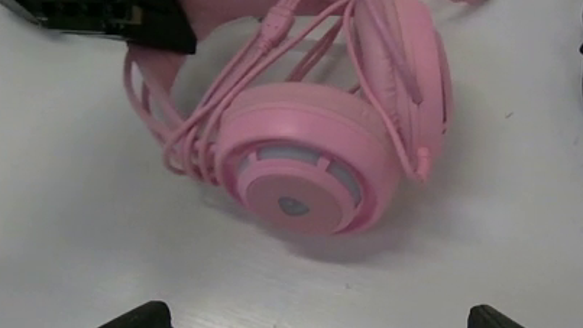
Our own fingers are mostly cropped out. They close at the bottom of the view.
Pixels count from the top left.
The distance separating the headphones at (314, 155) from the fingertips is fifteen centimetres.
